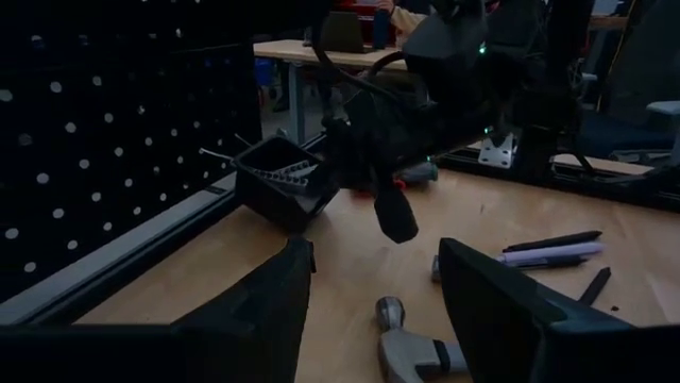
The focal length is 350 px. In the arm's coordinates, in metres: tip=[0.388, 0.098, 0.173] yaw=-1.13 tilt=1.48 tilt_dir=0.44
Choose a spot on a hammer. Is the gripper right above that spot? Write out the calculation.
Hammer: at (419, 357)
Where the gripper would land: below the picture
Offset right in the picture ≈ 0.054 m
Offset up in the picture ≈ 0.086 m
Picture right, in the arm's axes = (cos(yaw), sin(yaw)) = (cos(-1.13), sin(-1.13)) = (0.427, -0.904)
Picture up, in the arm's axes = (-sin(yaw), cos(yaw)) = (0.904, 0.427)
Move = offset right * picture right + offset up * picture up = 0.054 * (0.427, -0.904) + 0.086 * (0.904, 0.427) = (0.101, -0.012) m
Target = tip + move = (0.388, 0.098) + (0.101, -0.012) = (0.489, 0.086) m
Distance to move = sqrt(0.101^2 + (-0.012)^2) = 0.102 m
Lined up (within 0.02 m)? 0.102 >= 0.02, so no
